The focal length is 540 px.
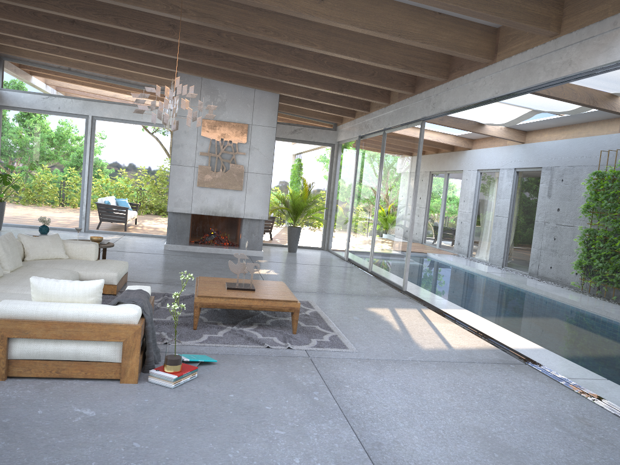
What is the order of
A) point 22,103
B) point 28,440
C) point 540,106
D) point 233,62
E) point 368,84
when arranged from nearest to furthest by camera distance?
point 28,440, point 368,84, point 233,62, point 540,106, point 22,103

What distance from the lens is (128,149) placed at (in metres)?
12.5

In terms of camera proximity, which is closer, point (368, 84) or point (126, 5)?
point (126, 5)

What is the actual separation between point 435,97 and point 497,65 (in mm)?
1705

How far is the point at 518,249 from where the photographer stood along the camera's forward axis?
1287 centimetres

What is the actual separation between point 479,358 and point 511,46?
332 cm

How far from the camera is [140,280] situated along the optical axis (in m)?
7.49

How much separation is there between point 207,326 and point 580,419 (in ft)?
11.0

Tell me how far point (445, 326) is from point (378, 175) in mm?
4564

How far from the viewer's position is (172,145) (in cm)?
1066

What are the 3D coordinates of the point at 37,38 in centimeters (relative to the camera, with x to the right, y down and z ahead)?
(-479, -342, 946)

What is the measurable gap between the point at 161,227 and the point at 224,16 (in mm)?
7145

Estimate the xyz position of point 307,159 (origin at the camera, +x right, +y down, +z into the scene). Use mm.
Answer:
(-53, -1818, 13377)

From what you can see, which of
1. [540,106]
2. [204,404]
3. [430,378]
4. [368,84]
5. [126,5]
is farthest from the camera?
[540,106]

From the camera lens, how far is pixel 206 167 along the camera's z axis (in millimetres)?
10778

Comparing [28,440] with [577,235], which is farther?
[577,235]

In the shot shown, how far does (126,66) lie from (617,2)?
9.06m

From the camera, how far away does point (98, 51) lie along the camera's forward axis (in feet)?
31.7

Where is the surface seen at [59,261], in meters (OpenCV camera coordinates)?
(-3.06, 0.35, 6.54)

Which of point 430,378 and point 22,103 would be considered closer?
point 430,378

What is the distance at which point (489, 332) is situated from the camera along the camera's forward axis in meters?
6.40

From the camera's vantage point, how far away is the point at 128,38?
8.65 m

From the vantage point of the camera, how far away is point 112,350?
147 inches
